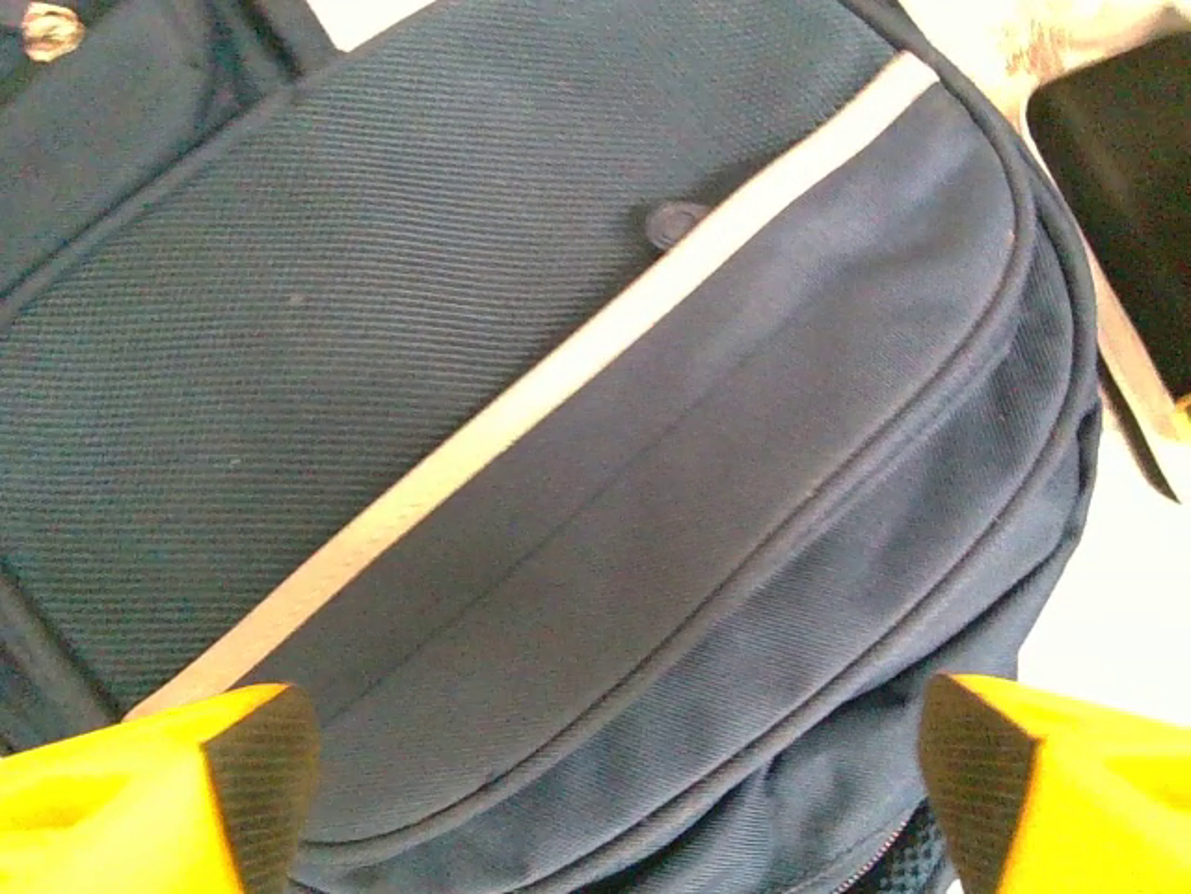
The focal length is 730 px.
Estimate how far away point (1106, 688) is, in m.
0.255
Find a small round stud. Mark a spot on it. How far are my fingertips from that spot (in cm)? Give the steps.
Where the fingertips would meet: at (615, 713), depth ≈ 9.4 cm
Small round stud: at (674, 224), depth ≈ 16.5 cm
Forward = object depth - fingertip depth = 16.5 - 9.4 = 7.1 cm
Right of the fingertips ≈ 1.5 cm
Down from the fingertips ≈ -8.5 cm
Distance = √(forward² + right² + down²) = √(7.1² + 1.5² + (-8.5)²) = 11.2 cm
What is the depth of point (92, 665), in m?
0.148
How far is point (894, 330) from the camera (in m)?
0.153
